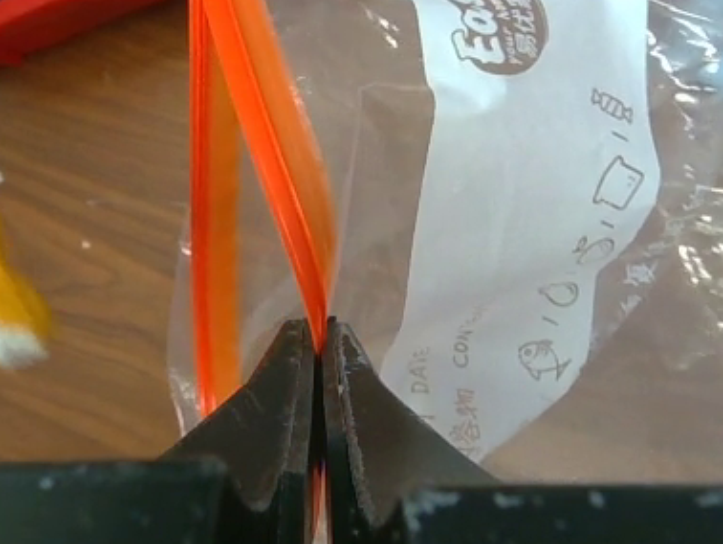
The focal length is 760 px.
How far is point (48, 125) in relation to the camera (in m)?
0.47

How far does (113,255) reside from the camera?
17.75 inches

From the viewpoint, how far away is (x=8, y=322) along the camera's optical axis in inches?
4.96

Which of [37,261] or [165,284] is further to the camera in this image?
[37,261]

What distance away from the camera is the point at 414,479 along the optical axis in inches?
3.02

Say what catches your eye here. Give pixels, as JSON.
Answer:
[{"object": "clear zip-top bag", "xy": [559, 156]}]

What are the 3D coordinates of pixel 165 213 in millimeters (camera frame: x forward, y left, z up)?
(435, 115, 34)

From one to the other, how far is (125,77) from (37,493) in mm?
448

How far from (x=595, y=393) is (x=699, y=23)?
7.12 inches

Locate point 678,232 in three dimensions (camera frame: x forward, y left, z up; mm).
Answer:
(240, -99, 13)

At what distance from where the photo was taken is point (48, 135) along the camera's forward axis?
1.532 feet

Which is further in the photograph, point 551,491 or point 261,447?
point 261,447

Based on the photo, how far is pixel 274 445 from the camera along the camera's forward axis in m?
0.09

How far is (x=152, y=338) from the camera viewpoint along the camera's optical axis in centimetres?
44.2

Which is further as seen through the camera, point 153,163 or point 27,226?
point 27,226

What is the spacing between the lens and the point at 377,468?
8.0 centimetres

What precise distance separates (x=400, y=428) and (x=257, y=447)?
18 mm

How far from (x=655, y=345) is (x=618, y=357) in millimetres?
16
